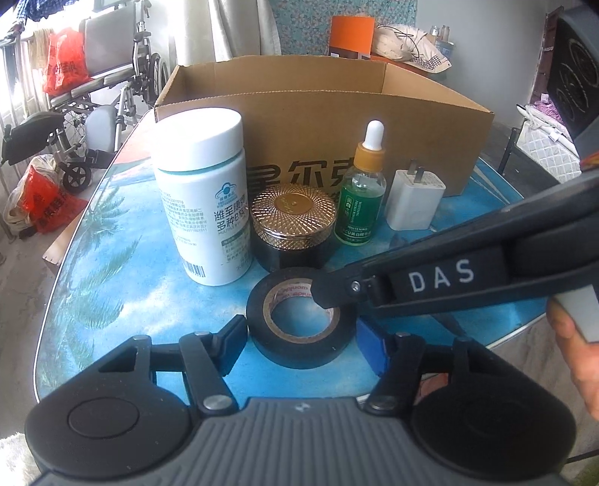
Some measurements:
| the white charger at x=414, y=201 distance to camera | 221 mm |
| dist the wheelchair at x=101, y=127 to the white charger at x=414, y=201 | 1077 mm |
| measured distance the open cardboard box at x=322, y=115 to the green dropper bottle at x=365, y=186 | 58 mm |
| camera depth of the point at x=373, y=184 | 188 mm |
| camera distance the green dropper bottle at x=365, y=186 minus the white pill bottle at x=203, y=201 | 51 mm |
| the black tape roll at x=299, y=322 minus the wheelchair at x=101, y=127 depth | -617 mm |
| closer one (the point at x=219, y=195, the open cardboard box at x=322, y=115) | the point at x=219, y=195 |
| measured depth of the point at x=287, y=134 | 184 mm |
